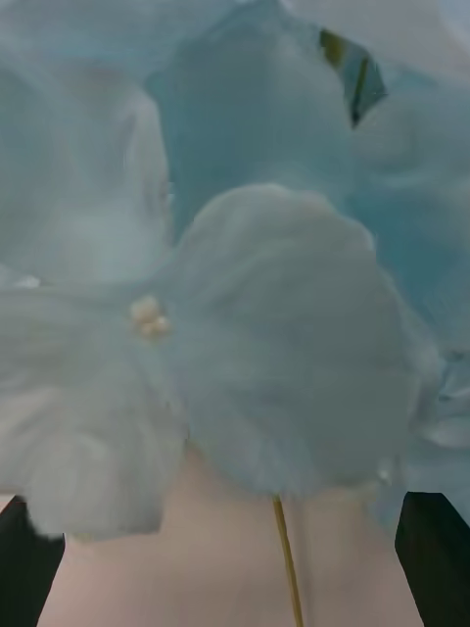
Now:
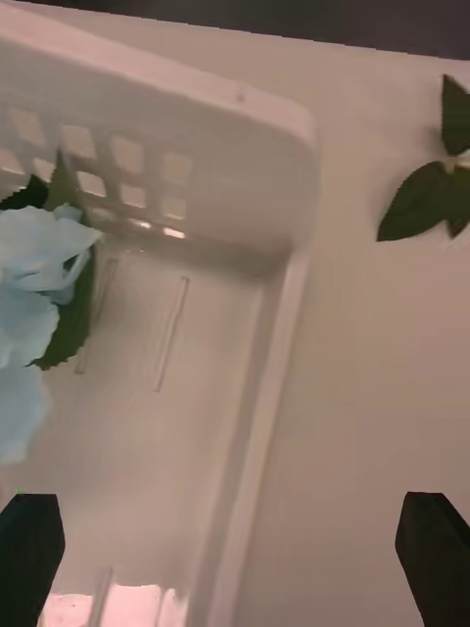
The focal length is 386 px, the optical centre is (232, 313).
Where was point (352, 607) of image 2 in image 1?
out of view
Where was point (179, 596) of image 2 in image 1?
out of view
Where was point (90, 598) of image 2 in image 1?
out of view
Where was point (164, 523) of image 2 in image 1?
out of view
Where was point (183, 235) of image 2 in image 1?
out of view
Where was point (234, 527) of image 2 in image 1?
out of view
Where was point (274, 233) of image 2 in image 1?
out of view
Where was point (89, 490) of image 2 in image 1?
out of view
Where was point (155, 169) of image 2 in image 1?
out of view
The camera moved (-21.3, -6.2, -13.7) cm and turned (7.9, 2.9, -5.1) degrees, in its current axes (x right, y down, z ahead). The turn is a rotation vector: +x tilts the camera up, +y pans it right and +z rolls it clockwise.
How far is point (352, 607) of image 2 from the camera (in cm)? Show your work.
In image 1: out of view, so can't triangulate
Depth ≈ 25.0 cm
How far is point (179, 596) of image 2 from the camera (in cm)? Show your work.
In image 1: out of view, so can't triangulate
Depth ≈ 23.2 cm
